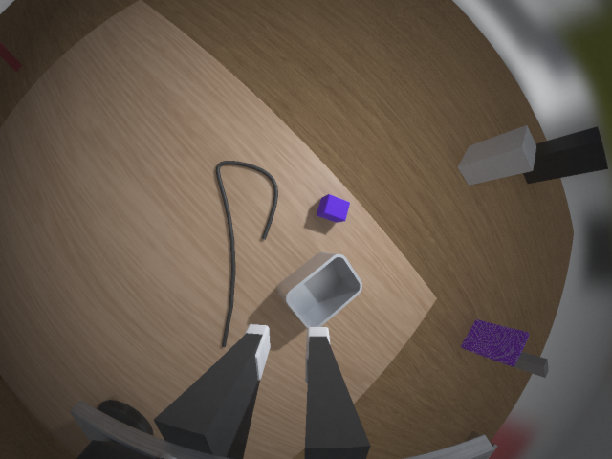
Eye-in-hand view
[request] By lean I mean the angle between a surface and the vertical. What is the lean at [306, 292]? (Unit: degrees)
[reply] 90
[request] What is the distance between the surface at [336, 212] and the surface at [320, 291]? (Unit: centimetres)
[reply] 9
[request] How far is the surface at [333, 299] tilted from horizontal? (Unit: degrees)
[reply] 90
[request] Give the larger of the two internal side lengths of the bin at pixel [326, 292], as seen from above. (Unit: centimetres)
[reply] 7
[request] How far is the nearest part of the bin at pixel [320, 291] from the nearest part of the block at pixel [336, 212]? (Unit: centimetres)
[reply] 4
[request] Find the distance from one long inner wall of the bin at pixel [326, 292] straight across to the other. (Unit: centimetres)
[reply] 5
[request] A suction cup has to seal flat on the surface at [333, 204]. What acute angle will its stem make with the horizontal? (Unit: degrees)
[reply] 89
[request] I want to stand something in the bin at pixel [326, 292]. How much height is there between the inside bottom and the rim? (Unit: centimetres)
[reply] 5
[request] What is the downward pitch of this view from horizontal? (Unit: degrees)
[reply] 73
